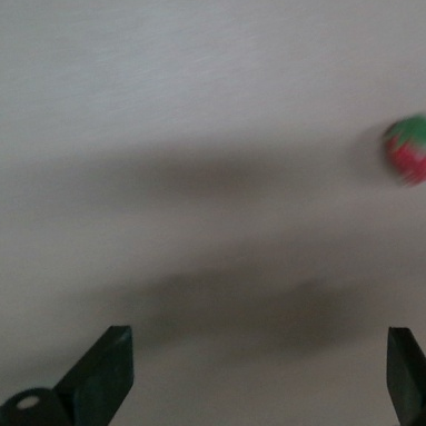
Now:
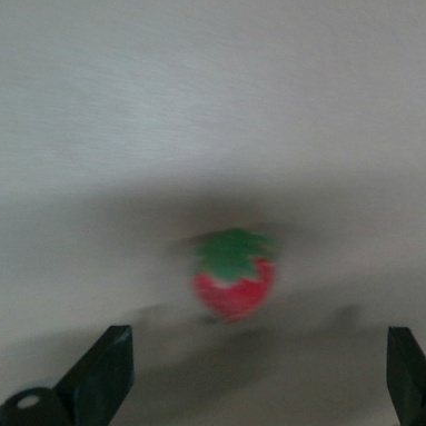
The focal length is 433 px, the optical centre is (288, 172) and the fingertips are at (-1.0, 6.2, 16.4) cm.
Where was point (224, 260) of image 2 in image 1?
[422, 134]
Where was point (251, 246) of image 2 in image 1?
out of view
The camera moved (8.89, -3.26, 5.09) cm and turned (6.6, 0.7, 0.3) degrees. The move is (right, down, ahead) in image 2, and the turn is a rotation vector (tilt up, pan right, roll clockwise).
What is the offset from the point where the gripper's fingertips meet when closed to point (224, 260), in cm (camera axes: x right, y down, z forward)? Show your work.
Same point in image 1: (422, 134)
Lens distortion: small
With the camera's turn undone = (422, 134) rotated by (-6.6, -0.7, -0.3) degrees = (416, 183)
Disparity in x = 416 - 224 = 192 px
Pixels from centre = 416 - 288 = 128 px
Depth = (focal length × move right - pixels from centre × move ahead) / disparity = (433 × 8.89 - 128 × 5.09) / 192 = (3849.37 - 651.52) / 192 = 3197.85 / 192 = 16.7 cm
Right of the camera = (x - centre x) × depth / focal length = (224 - 288) × 16.7 / 433 = -2.5 cm
Down from the camera = (y - centre y) × depth / focal length = (260 - 172) × 16.7 / 433 = 3.4 cm
Offset = (right, down, depth) - fingertips = (-2.5, 3.4, 16.7) - (-1.0, 6.2, 16.4) = (-1.5, -2.8, 0.3) cm
If I closed now, would that point be between the fingertips? no
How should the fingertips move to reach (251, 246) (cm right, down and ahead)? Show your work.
Same point in image 1: out of view, so can't triangulate
Depth ≈ 17.3 cm
Right of the camera = (x - centre x) × depth / focal length = (251 - 288) × 17.3 / 433 = -1.5 cm
Down from the camera = (y - centre y) × depth / focal length = (246 - 172) × 17.3 / 433 = 3.0 cm
Offset = (right, down, depth) - fingertips = (-1.5, 3.0, 17.3) - (-1.0, 6.2, 16.4) = (-0.5, -3.2, 0.9) cm
If I closed now, would that point be between the fingertips? no
